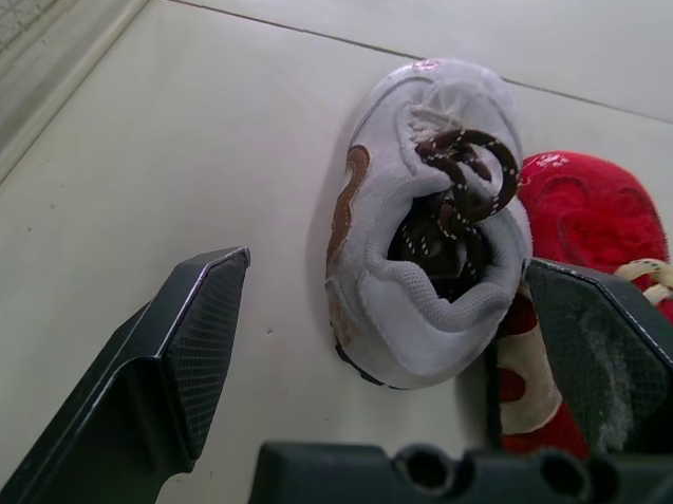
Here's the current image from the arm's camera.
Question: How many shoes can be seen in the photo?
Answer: Two shoes can be seen.

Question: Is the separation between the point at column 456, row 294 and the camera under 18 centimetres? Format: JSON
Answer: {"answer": true}

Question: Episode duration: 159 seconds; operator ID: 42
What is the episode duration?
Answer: 159 seconds

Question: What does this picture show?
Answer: A robot gripper's black fingers are open around a white shoe with dark speckled laces, with a red shoe beside it on a pale surface.

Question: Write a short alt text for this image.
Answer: Black gripper jaws reaching toward a pair of differently coloured shoes on a light floor-like surface.

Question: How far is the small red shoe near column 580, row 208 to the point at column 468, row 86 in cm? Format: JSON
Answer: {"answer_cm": 6.0}

